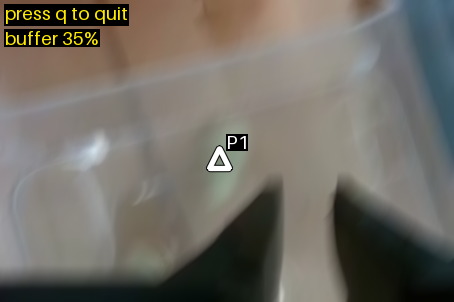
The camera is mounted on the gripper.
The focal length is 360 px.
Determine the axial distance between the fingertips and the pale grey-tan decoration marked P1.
5 cm
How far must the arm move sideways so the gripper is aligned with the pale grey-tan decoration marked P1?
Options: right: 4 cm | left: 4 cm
left: 4 cm
